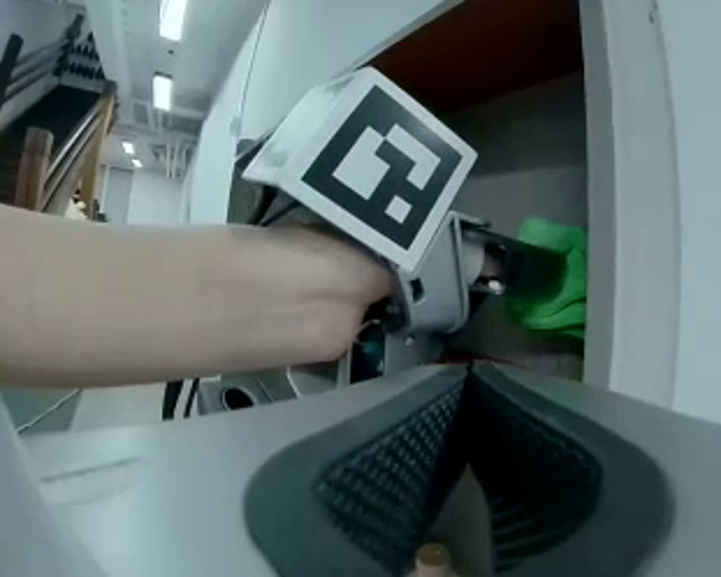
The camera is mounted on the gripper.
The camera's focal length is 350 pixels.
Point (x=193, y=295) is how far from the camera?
13.1 centimetres
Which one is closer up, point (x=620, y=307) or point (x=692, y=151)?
point (x=620, y=307)
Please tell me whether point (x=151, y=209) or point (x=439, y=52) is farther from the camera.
point (x=151, y=209)
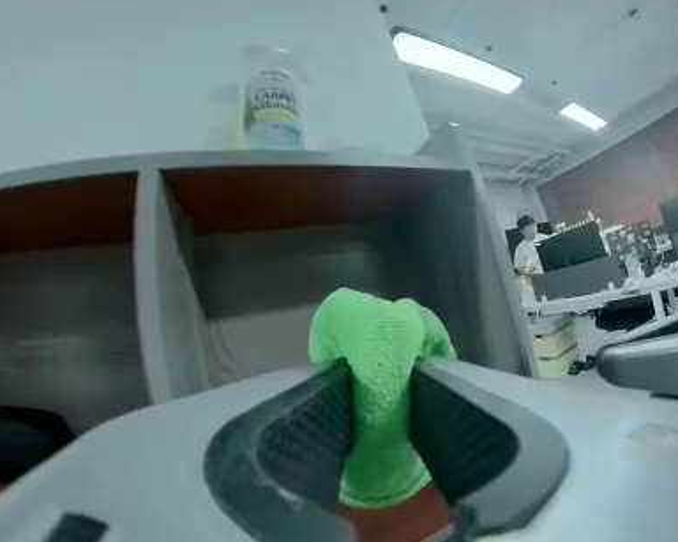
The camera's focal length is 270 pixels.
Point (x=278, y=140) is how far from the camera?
22.2 centimetres
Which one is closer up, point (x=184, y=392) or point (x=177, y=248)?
point (x=184, y=392)
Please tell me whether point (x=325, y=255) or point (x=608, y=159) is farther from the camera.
point (x=608, y=159)
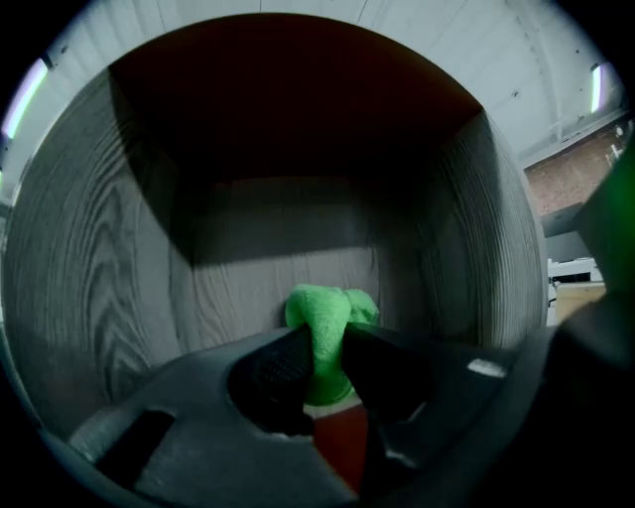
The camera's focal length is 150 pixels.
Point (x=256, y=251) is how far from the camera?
12.8 centimetres
